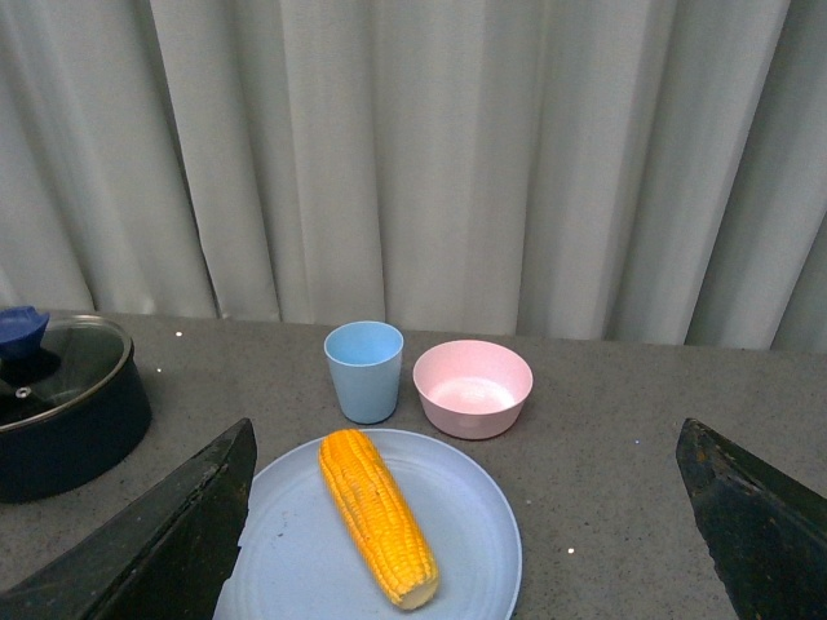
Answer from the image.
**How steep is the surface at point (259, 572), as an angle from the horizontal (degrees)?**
10

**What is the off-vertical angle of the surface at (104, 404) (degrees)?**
5

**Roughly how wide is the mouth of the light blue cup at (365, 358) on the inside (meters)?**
0.070

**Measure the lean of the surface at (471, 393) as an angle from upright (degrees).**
85

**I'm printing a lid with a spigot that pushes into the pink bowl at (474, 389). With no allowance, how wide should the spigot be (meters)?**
0.111

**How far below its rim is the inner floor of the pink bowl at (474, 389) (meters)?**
0.041

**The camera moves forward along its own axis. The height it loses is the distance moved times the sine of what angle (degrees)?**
30

